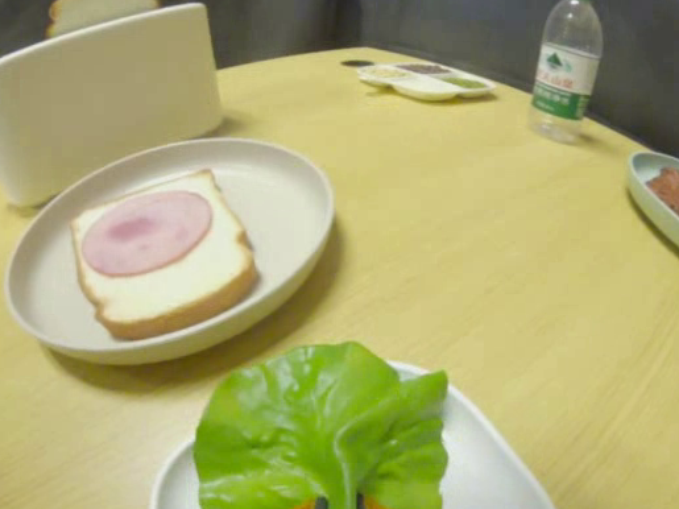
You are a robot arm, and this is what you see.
Find which of the lettuce leaf at 317,431 and the round plate at 284,193 lies farther from the camera.
A: the round plate B: the lettuce leaf
A
What depth does the camera see the toaster at 92,96 at?
A: 0.146 metres B: 0.603 metres C: 0.072 metres D: 0.296 metres
D
Camera distance of the surface at 53,112?
A: 0.552 metres B: 0.777 metres C: 0.280 metres D: 0.393 metres
C
